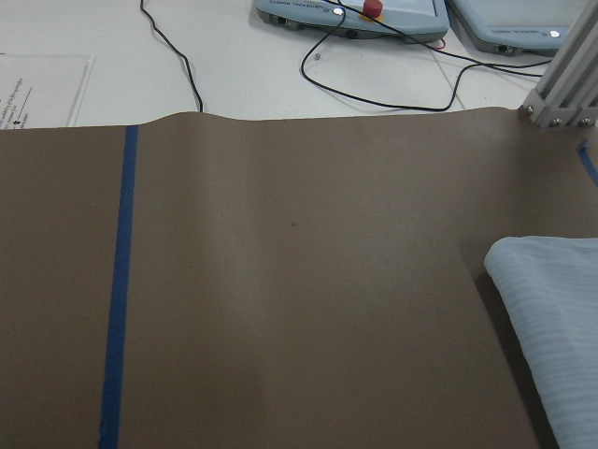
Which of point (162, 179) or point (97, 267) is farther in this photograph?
point (162, 179)

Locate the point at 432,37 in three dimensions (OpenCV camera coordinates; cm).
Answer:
(20.5, -29.2, 67.0)

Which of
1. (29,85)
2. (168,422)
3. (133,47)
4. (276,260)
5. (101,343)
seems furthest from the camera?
(133,47)

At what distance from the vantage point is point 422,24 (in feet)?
2.15

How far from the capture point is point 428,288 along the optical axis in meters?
0.30

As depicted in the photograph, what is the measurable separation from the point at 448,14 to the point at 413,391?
0.68 meters

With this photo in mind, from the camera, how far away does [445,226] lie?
336mm

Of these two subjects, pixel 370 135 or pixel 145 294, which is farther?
pixel 370 135

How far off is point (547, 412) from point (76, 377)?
0.901 ft

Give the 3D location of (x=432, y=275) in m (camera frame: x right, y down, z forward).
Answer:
(0.094, 0.034, 0.309)

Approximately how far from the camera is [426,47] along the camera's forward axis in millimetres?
674

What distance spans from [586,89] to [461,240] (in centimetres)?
19.4

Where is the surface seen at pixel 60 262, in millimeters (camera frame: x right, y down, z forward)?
(-158, 23, 287)

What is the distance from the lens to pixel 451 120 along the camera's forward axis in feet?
1.35

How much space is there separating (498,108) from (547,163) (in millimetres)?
74

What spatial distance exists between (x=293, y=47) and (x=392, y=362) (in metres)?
0.52

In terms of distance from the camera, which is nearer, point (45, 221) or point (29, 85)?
point (45, 221)

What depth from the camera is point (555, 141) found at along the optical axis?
1.334ft

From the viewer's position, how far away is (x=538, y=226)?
34.6cm

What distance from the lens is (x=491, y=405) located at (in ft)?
0.85

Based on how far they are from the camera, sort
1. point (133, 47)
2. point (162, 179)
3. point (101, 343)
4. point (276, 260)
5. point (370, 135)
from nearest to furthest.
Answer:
point (101, 343) → point (276, 260) → point (162, 179) → point (370, 135) → point (133, 47)

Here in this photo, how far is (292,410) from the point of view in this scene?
0.25 metres

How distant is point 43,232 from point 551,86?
432mm
